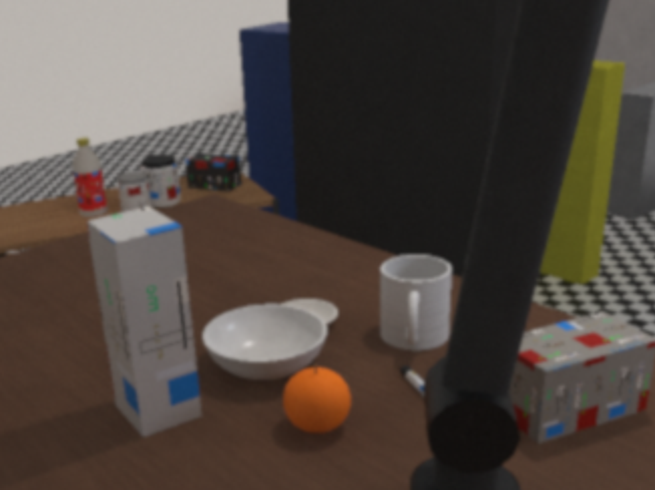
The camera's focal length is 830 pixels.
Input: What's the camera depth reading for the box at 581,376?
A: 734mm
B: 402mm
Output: A
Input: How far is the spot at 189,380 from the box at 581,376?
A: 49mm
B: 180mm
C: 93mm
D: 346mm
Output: D
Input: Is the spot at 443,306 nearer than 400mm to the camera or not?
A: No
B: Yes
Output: A
